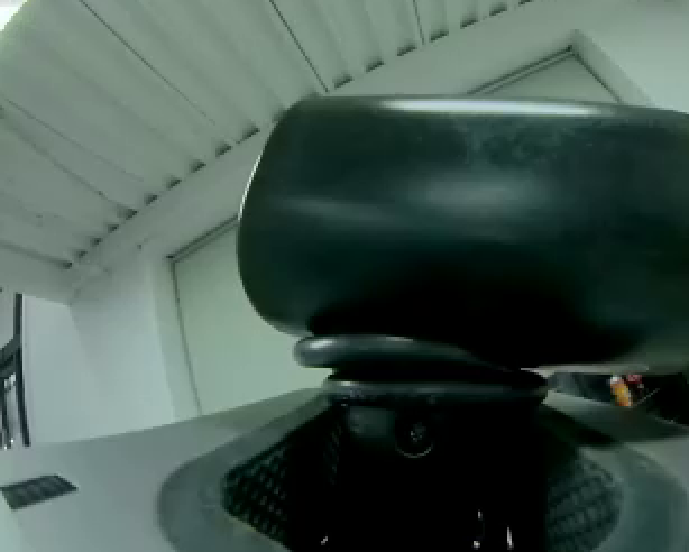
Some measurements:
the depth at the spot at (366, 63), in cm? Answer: roughly 198.9 centimetres
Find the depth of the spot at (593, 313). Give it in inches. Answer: roughly 2.4 inches
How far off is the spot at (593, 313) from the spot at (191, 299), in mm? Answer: roughly 2845 millimetres
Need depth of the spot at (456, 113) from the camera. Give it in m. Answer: roughly 0.072 metres
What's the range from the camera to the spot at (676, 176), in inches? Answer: roughly 1.9 inches
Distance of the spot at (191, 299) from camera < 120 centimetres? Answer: no
